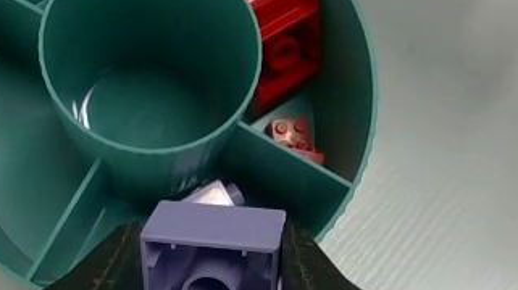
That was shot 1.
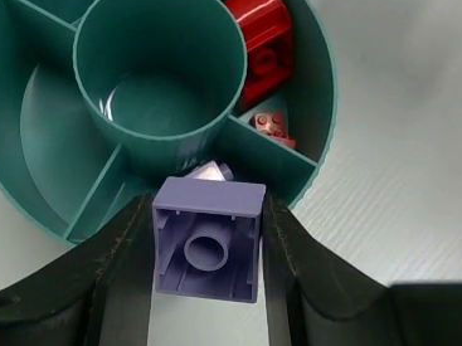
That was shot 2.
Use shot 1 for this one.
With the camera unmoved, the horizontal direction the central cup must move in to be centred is right.
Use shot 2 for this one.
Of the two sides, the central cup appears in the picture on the left.
